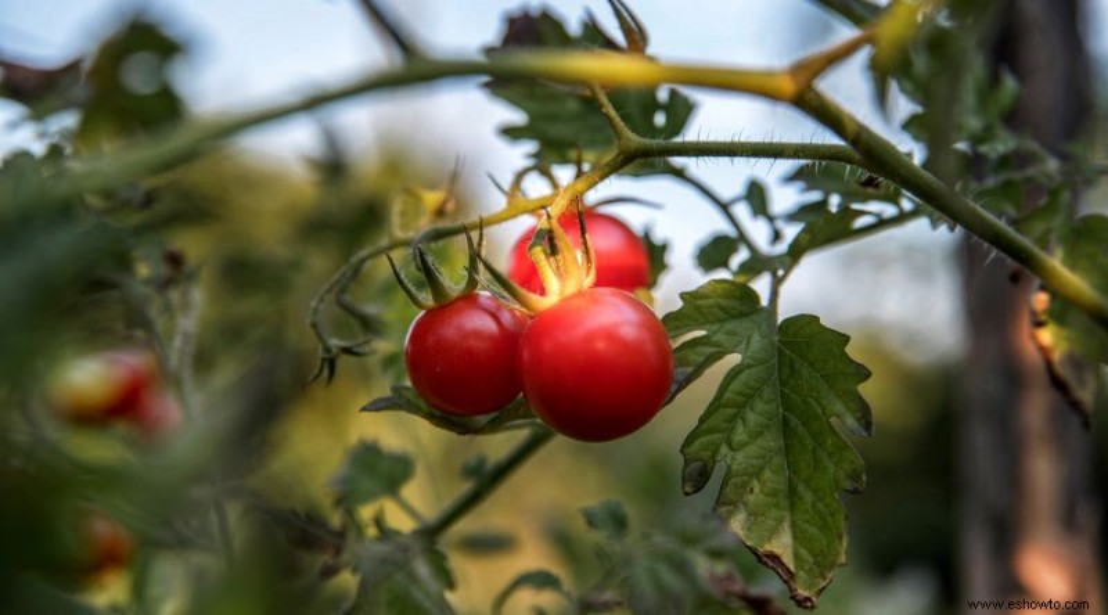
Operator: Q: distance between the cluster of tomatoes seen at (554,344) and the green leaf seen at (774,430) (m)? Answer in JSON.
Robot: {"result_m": 0.057}
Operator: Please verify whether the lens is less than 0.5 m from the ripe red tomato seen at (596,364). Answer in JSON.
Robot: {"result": true}
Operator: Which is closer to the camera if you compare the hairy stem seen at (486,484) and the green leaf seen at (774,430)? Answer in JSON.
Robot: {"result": "green leaf"}
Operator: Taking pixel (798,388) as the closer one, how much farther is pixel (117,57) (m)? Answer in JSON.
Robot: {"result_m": 0.137}
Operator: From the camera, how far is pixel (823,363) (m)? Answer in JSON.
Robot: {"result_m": 0.354}
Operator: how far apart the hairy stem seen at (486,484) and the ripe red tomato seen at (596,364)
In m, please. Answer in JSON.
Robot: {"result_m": 0.114}
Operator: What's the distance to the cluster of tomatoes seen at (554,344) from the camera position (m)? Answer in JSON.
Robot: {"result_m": 0.320}
